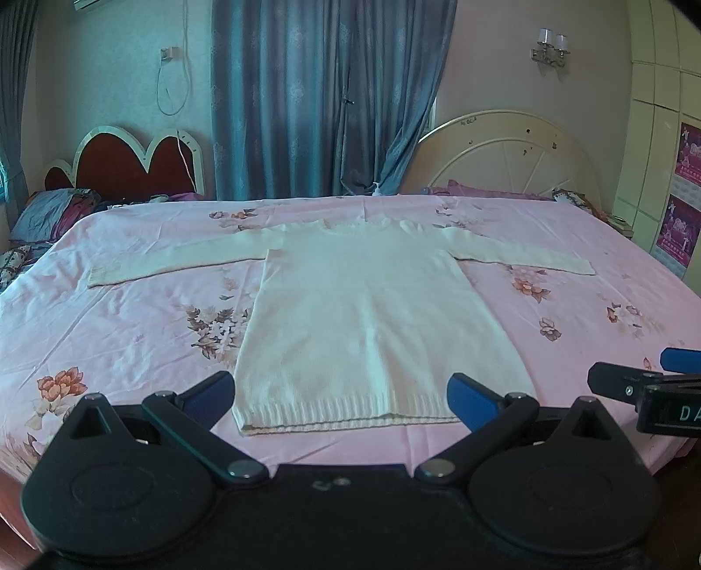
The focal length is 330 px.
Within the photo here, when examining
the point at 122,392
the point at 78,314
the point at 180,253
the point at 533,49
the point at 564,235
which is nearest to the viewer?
the point at 122,392

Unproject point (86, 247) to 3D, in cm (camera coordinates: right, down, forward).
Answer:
(-65.1, -13.0, 63.6)

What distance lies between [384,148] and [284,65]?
0.813 m

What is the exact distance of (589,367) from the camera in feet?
1.239

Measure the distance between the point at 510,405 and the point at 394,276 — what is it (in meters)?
0.488

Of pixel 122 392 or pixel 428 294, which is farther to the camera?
pixel 428 294

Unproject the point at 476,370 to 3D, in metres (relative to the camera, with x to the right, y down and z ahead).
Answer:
(0.171, 0.092, 0.386)

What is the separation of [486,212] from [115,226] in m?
1.073

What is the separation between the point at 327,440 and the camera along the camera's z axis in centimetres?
30.4

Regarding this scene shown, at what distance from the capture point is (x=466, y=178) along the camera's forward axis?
2.005 m

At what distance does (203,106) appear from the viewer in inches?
64.69

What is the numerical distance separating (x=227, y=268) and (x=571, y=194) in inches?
101.86

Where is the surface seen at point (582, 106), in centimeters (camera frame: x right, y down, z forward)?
(188.3, -150.1, 169.5)

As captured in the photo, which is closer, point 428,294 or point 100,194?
point 428,294

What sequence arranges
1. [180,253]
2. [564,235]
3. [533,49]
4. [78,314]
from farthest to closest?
[533,49] > [564,235] > [180,253] > [78,314]

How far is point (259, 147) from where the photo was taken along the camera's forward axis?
5.835 ft

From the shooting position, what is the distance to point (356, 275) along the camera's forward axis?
1.882 feet

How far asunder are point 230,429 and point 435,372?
0.245 meters

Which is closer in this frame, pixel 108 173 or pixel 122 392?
pixel 122 392

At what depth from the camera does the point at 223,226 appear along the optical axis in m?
0.745

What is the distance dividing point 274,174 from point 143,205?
1.124 meters

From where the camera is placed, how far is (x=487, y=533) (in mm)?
42

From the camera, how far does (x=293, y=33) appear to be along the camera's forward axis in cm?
140.7
